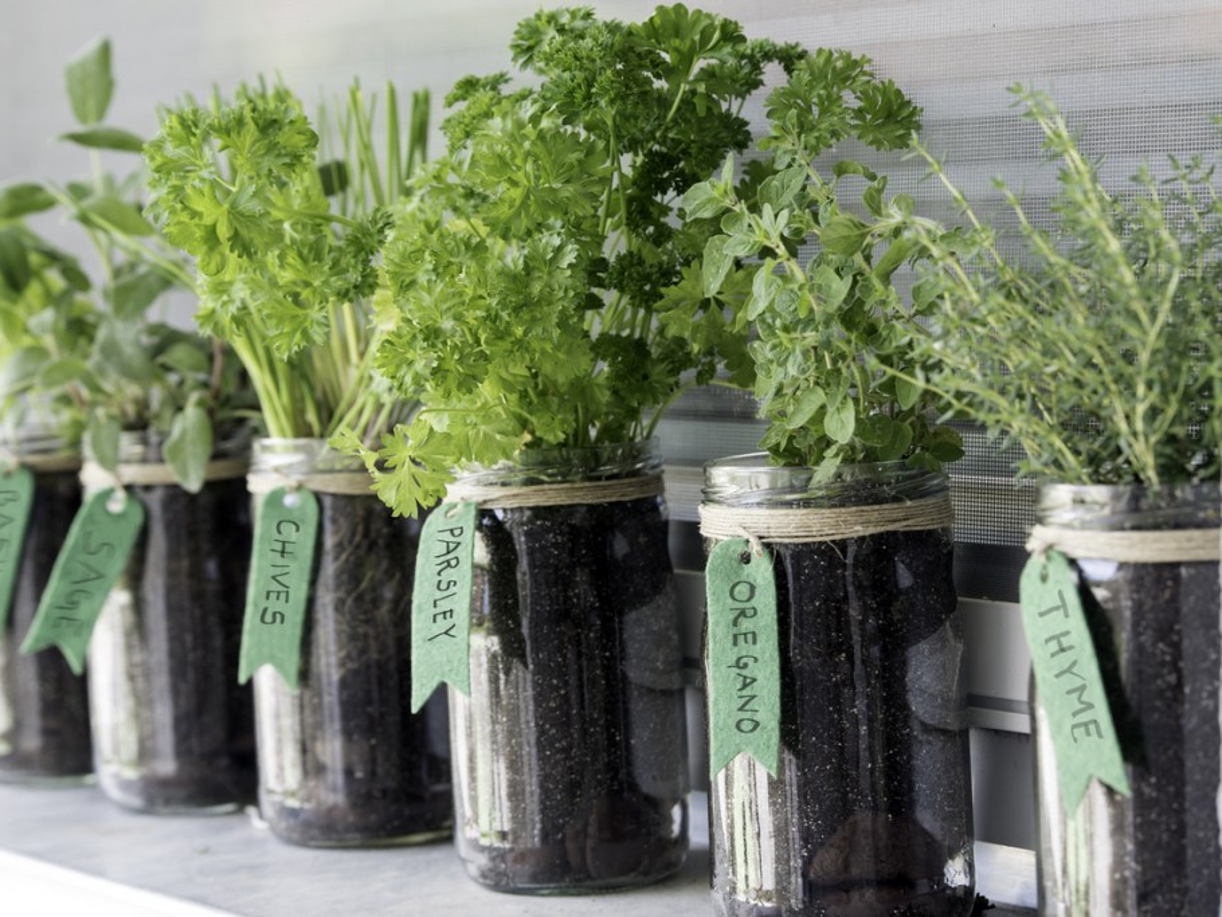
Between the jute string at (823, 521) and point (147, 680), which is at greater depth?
Point (147, 680).

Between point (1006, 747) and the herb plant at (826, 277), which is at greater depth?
Point (1006, 747).

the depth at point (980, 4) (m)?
0.894 m.

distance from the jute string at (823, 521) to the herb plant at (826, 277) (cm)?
8.4 cm.

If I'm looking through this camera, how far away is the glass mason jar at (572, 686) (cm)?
87.8 cm.

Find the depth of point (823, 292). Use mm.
790 mm.

